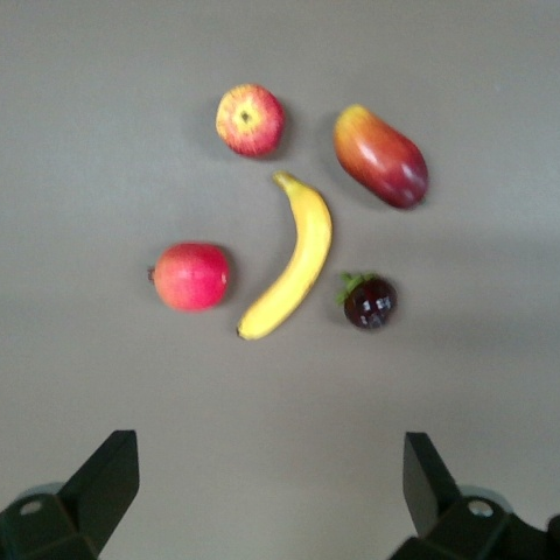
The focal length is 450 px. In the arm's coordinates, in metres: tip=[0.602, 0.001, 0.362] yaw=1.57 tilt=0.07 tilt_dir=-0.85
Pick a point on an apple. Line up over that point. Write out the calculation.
Apple: pixel (250, 123)
Where the gripper would land: (306, 295)
Error right in the picture ~ -0.049 m
Error up in the picture ~ 0.182 m
Picture right, in the arm's axes = (cos(yaw), sin(yaw)) = (cos(1.57), sin(1.57)) = (0.001, 1.000)
Picture up, in the arm's axes = (-sin(yaw), cos(yaw)) = (-1.000, 0.001)
Move = error right * picture right + error up * picture up = -0.049 * (0.001, 1.000) + 0.182 * (-1.000, 0.001) = (-0.182, -0.049) m
Target = tip + move = (0.602, 0.001) + (-0.182, -0.049) = (0.420, -0.048) m
Distance to move = sqrt((-0.182)**2 + (-0.049)**2) = 0.188 m
Lined up to begin with (within 0.02 m)? 0.188 >= 0.02, so no
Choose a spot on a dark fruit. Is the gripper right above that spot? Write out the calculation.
Dark fruit: pixel (369, 296)
Where the gripper would land: (306, 295)
Error right in the picture ~ 0.068 m
Error up in the picture ~ 0.005 m
Picture right, in the arm's axes = (cos(yaw), sin(yaw)) = (cos(1.57), sin(1.57)) = (0.001, 1.000)
Picture up, in the arm's axes = (-sin(yaw), cos(yaw)) = (-1.000, 0.001)
Move = error right * picture right + error up * picture up = 0.068 * (0.001, 1.000) + 0.005 * (-1.000, 0.001) = (-0.005, 0.068) m
Target = tip + move = (0.602, 0.001) + (-0.005, 0.068) = (0.597, 0.069) m
Distance to move = sqrt((-0.005)**2 + 0.068**2) = 0.068 m
Lined up (within 0.02 m)? 0.068 >= 0.02, so no
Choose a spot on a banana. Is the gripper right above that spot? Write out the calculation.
Banana: pixel (284, 296)
Where the gripper would land: (306, 295)
Error right in the picture ~ -0.023 m
Error up in the picture ~ 0.005 m
Picture right, in the arm's axes = (cos(yaw), sin(yaw)) = (cos(1.57), sin(1.57)) = (0.001, 1.000)
Picture up, in the arm's axes = (-sin(yaw), cos(yaw)) = (-1.000, 0.001)
Move = error right * picture right + error up * picture up = -0.023 * (0.001, 1.000) + 0.005 * (-1.000, 0.001) = (-0.005, -0.023) m
Target = tip + move = (0.602, 0.001) + (-0.005, -0.023) = (0.597, -0.022) m
Distance to move = sqrt((-0.005)**2 + (-0.023)**2) = 0.024 m
Lined up (within 0.02 m)? 0.024 >= 0.02, so no
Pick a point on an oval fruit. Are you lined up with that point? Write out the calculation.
Oval fruit: pixel (377, 154)
Where the gripper would land: (306, 295)
Error right in the picture ~ 0.075 m
Error up in the picture ~ 0.150 m
Picture right, in the arm's axes = (cos(yaw), sin(yaw)) = (cos(1.57), sin(1.57)) = (0.001, 1.000)
Picture up, in the arm's axes = (-sin(yaw), cos(yaw)) = (-1.000, 0.001)
Move = error right * picture right + error up * picture up = 0.075 * (0.001, 1.000) + 0.150 * (-1.000, 0.001) = (-0.150, 0.075) m
Target = tip + move = (0.602, 0.001) + (-0.150, 0.075) = (0.452, 0.076) m
Distance to move = sqrt((-0.150)**2 + 0.075**2) = 0.168 m
Lined up (within 0.02 m)? 0.168 >= 0.02, so no
